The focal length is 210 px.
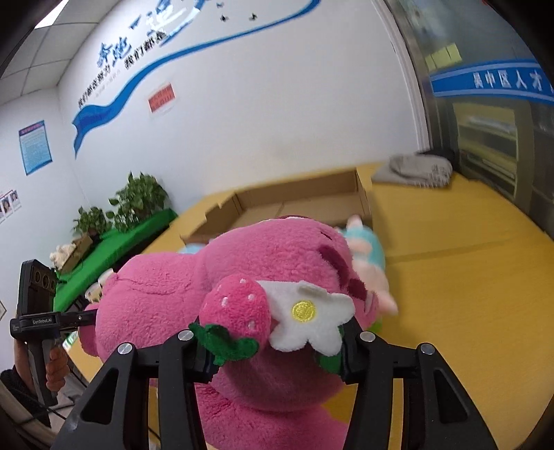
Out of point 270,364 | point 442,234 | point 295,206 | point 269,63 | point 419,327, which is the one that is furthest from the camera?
point 269,63

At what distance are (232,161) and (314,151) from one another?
46.8 centimetres

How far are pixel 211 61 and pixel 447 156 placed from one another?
1.285 metres

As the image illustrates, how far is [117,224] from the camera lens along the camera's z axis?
4.077 ft

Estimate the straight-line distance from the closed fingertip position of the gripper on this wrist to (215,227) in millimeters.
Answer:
547

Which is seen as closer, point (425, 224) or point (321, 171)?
point (425, 224)

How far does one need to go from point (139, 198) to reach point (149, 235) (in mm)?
254

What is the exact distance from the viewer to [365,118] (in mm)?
872

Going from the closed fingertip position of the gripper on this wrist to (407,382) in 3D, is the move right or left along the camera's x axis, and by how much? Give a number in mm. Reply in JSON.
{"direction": "right", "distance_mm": 52}

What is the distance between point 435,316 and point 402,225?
0.883 ft

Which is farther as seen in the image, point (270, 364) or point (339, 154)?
point (339, 154)

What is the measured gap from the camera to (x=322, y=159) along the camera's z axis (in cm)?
104.2

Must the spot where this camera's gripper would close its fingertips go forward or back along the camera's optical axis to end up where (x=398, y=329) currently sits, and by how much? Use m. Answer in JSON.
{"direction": "forward", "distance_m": 0.109}

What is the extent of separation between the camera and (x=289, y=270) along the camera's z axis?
0.311ft

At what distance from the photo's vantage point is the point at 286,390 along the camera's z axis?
0.086 m

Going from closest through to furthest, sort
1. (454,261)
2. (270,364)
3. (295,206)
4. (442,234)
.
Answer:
(270,364), (454,261), (442,234), (295,206)

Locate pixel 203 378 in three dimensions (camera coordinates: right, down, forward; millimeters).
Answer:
(-27, 54, 66)

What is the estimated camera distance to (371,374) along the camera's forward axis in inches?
2.14

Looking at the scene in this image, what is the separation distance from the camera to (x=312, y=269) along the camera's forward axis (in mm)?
96

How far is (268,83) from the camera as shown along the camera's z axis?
0.889 m

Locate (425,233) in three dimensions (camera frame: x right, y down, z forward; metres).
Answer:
(0.334, -0.008, 0.390)

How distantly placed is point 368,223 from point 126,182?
71.49 inches

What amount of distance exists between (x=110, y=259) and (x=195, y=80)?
113.7 centimetres

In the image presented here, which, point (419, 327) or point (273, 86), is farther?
point (273, 86)

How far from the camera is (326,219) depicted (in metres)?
0.569

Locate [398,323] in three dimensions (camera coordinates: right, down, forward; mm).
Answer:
(173, 121, 247)

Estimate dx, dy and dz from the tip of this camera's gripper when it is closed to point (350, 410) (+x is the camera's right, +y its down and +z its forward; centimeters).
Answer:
(8.3, 15.5, 3.8)
